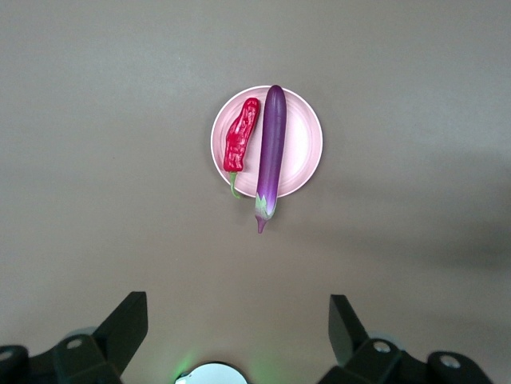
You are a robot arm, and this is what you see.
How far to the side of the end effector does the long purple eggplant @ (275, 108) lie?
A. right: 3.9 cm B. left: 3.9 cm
A. right: 3.9 cm
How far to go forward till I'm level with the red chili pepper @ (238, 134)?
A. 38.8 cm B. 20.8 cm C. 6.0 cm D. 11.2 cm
A. 38.8 cm
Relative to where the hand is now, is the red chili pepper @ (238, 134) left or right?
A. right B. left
B. left
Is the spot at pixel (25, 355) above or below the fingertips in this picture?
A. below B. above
A. below
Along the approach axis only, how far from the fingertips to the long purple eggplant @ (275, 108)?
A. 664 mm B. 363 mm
B. 363 mm
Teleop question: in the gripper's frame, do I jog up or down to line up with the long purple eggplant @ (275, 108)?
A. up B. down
A. up
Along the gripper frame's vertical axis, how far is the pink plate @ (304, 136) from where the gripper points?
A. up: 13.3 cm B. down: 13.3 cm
A. up: 13.3 cm
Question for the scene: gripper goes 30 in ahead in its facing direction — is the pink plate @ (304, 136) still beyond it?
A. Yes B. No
B. No
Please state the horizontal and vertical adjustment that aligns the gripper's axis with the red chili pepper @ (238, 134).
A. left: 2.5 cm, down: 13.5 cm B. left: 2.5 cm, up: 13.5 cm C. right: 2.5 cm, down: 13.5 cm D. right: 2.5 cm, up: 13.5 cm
B. left: 2.5 cm, up: 13.5 cm
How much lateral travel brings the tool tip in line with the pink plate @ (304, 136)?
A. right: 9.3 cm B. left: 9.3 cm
A. right: 9.3 cm
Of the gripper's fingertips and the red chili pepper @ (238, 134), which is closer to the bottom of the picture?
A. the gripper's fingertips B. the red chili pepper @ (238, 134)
A. the gripper's fingertips
